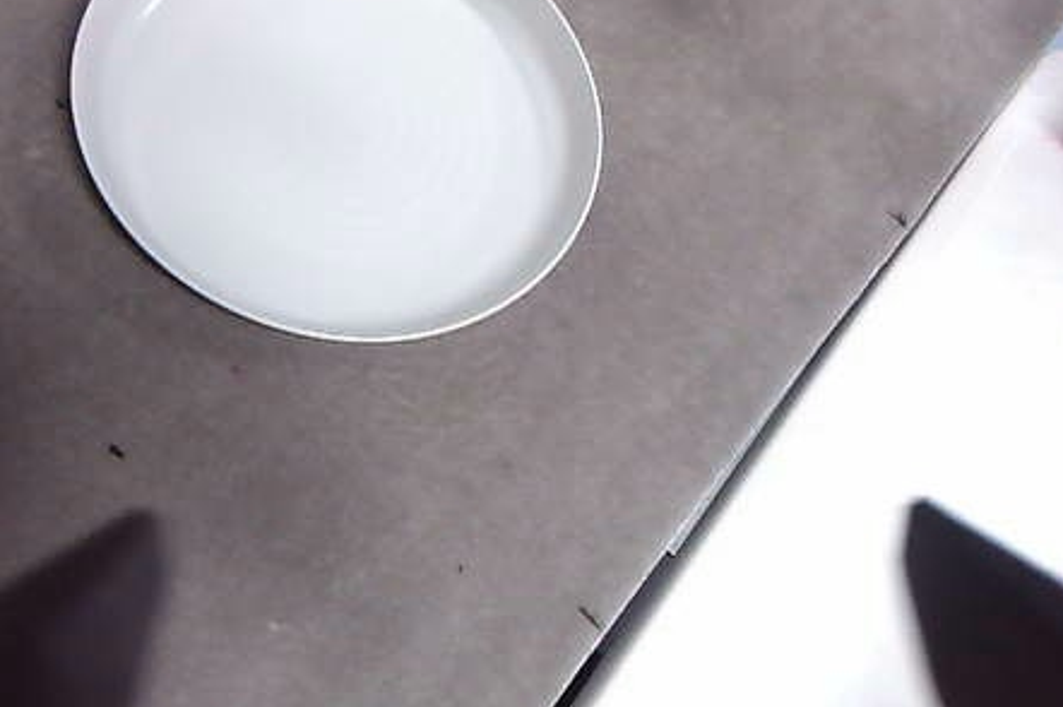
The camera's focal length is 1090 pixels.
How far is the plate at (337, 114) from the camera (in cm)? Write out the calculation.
True span ≈ 18.8 cm
Opposite edges: (80, 26), (591, 197)
Span in pixels = √((591 - 80)² + (197 - 26)²) = 539 px
Depth = focal length · true span / span in pixels = 1090 · 18.8 / 539 = 38.0 cm
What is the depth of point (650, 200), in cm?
43.3
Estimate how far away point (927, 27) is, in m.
0.52
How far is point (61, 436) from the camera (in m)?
0.33
